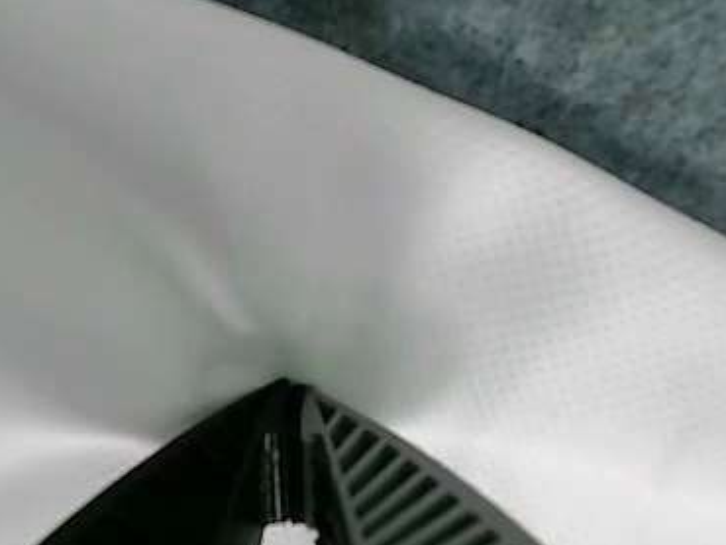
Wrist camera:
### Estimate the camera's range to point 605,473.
12.9 centimetres

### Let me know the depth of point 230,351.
12.4 centimetres

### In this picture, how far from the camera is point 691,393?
12.1 centimetres

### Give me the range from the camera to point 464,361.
11.9 centimetres

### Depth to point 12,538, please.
13.9 centimetres

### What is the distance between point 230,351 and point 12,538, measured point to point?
5.0 centimetres

